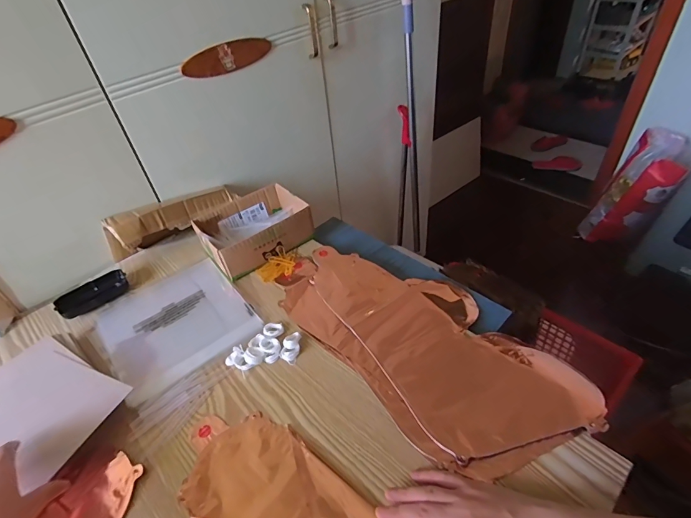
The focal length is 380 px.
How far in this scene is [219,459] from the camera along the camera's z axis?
0.44 meters

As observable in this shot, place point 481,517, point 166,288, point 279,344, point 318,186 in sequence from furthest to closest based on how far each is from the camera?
1. point 318,186
2. point 166,288
3. point 279,344
4. point 481,517

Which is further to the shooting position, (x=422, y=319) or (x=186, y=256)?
(x=186, y=256)

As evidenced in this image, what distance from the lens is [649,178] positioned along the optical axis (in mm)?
1584

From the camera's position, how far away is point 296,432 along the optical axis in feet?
1.52

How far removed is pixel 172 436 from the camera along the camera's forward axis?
472 mm

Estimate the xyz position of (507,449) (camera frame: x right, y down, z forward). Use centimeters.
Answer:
(18.0, 21.3, 42.9)

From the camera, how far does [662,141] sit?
1.71 meters

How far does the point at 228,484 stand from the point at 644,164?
6.402 feet

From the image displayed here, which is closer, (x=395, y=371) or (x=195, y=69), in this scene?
(x=395, y=371)

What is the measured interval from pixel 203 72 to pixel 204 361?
20.72 inches

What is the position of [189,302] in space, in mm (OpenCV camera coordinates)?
(-255, 72, 626)

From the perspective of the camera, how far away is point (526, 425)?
0.45 m

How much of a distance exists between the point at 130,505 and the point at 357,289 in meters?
0.39

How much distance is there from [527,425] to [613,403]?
1.767 feet

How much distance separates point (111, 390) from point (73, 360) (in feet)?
0.31

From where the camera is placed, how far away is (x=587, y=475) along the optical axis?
0.41 metres

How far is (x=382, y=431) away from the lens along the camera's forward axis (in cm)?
45.8

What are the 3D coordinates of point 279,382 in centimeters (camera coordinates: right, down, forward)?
(-8.9, 16.6, 51.5)

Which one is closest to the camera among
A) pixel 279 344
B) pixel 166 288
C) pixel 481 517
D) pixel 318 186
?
pixel 481 517

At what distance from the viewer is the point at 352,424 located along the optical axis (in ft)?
1.53

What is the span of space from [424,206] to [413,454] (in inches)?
45.65

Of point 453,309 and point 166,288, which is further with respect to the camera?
point 166,288
